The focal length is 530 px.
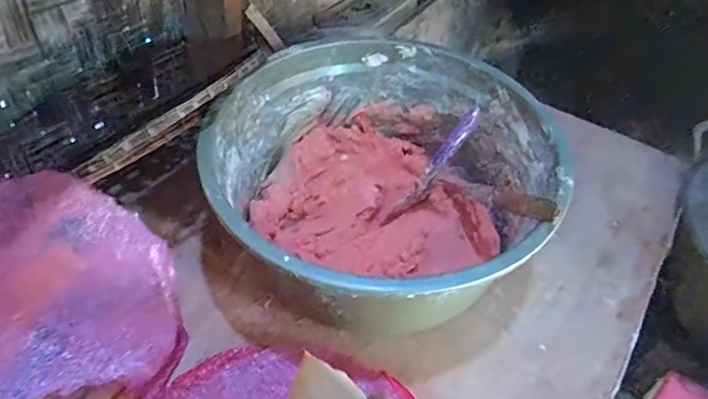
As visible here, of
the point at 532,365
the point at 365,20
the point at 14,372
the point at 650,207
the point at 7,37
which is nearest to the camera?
the point at 14,372

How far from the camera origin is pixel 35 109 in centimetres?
77.7

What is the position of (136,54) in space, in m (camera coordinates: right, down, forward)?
(-0.365, -0.242, 0.892)

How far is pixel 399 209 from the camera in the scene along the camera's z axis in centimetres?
66.8

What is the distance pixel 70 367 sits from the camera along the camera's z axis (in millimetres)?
511

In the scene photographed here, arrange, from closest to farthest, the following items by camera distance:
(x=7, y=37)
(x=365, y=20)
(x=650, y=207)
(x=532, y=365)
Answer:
(x=532, y=365)
(x=7, y=37)
(x=650, y=207)
(x=365, y=20)

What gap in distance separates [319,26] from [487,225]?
0.799 m

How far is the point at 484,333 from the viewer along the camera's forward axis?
0.634 metres

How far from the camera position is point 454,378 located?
23.14 inches

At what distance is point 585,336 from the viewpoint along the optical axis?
0.649 m

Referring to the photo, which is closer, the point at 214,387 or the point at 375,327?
the point at 214,387

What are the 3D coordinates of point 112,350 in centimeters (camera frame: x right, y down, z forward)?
(-24.3, 15.2, 52.9)

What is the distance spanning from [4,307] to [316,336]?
0.327 m

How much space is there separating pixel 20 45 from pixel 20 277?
37.1 centimetres

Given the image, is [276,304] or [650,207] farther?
[650,207]

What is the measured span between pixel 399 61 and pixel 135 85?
46.3 cm

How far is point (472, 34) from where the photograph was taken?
190.2 cm

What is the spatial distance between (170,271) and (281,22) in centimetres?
76.8

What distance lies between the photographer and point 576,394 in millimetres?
594

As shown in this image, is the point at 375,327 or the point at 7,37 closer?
the point at 375,327

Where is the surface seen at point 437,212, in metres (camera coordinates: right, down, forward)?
(0.105, 0.017, 0.675)

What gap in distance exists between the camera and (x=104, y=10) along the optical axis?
80.3 cm

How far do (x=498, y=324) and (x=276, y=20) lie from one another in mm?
815
